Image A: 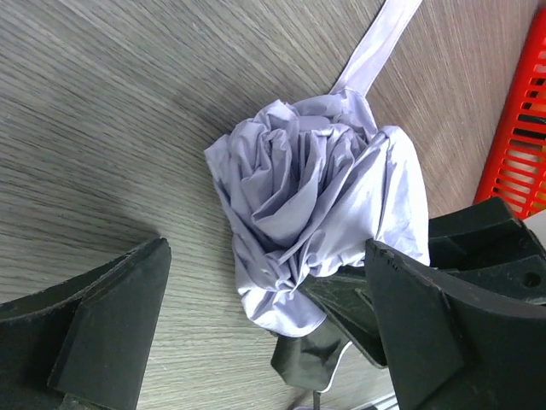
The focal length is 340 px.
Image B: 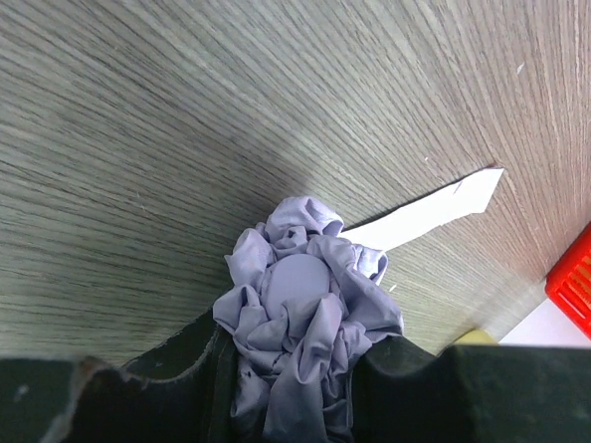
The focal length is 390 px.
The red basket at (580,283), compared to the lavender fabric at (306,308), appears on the right side in the image.
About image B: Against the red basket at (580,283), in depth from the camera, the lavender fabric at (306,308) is closer.
